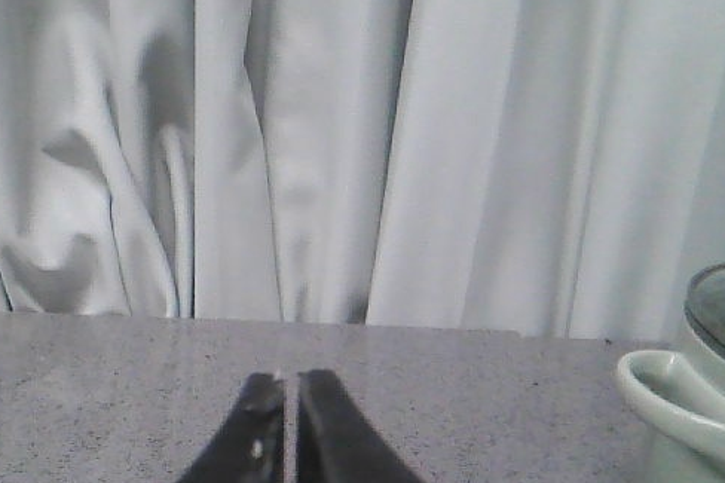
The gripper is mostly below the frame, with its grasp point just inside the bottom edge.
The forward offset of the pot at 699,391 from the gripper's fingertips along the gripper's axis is 0.153 metres.
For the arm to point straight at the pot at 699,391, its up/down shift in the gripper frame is 0.082 metres down.
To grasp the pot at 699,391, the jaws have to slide right.
